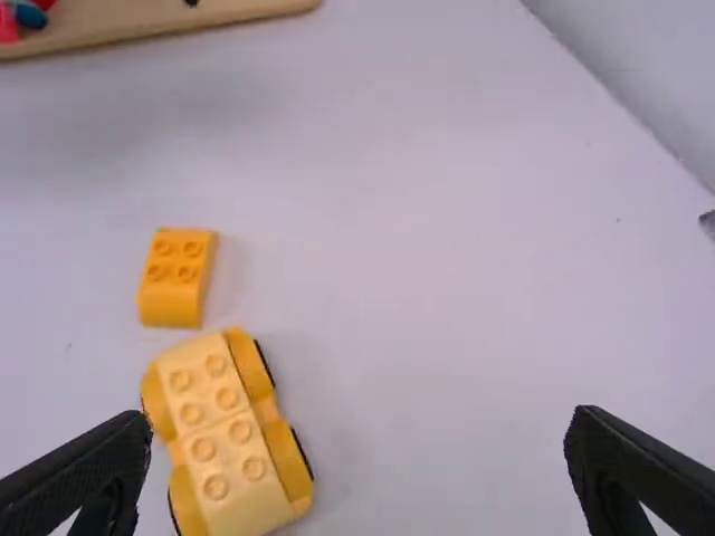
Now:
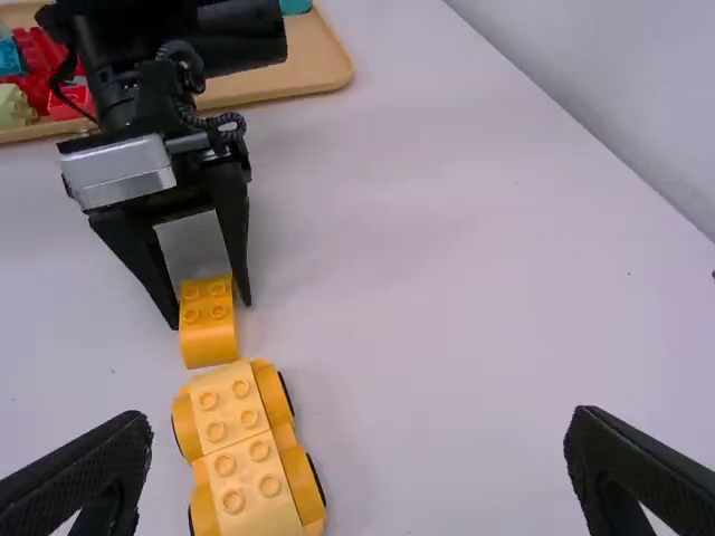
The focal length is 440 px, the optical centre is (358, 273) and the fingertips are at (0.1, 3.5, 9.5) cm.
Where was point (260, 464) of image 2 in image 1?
[242, 446]
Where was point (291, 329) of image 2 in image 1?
[264, 290]
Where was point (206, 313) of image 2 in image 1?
[171, 271]
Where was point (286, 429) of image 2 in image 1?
[267, 403]
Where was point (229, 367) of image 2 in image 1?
[199, 339]
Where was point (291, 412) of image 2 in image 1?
[271, 383]
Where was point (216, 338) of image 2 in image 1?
[180, 301]
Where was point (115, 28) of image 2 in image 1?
out of view
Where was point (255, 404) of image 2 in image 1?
[231, 383]
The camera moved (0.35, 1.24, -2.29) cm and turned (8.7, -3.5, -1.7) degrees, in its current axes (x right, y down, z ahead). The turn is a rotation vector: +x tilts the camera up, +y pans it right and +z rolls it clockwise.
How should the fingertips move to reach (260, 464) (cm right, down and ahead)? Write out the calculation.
Same point in image 1: (242, 446)
Lens distortion: small
Corrected for the turn = (242, 446) rotated by (-8.7, 3.5, 1.7) degrees = (256, 522)
Disparity in y = 522 - 464 = 58 px
Pixels from centre = 522 - 273 = 249 px
Depth = (focal length * move down - pixels from centre * move ahead) / disparity = (440 * 1.24 - 249 * (-2.29)) / 58 = (545.6 - (-570.21)) / 58 = 1115.81 / 58 = 19.2 cm
Right of the camera = (x - centre x) * depth / focal length = (260 - 358) * 19.2 / 440 = -4.3 cm
Down from the camera = (y - centre y) * depth / focal length = (464 - 273) * 19.2 / 440 = 8.3 cm
Offset = (right, down, depth) - fingertips = (-4.3, 8.3, 19.2) - (0.1, 3.5, 9.5) = (-4.4, 4.8, 9.7) cm
If I closed now, would that point be between the fingertips? no
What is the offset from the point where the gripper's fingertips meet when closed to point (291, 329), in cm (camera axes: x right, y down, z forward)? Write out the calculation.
Same point in image 1: (264, 290)
Lens distortion: small
Corrected for the turn = (264, 290) rotated by (-8.7, 3.5, 1.7) degrees = (289, 355)
Disparity in y = 355 - 329 = 26 px
Pixels from centre = 355 - 273 = 82 px
Depth = (focal length * move down - pixels from centre * move ahead) / disparity = (440 * 1.24 - 82 * (-2.29)) / 26 = (545.6 - (-187.78)) / 26 = 733.38 / 26 = 28.2 cm
Right of the camera = (x - centre x) * depth / focal length = (291 - 358) * 28.2 / 440 = -4.3 cm
Down from the camera = (y - centre y) * depth / focal length = (329 - 273) * 28.2 / 440 = 3.6 cm
Offset = (right, down, depth) - fingertips = (-4.3, 3.6, 28.2) - (0.1, 3.5, 9.5) = (-4.4, 0.1, 18.7) cm
If I closed now, would that point be between the fingertips? no
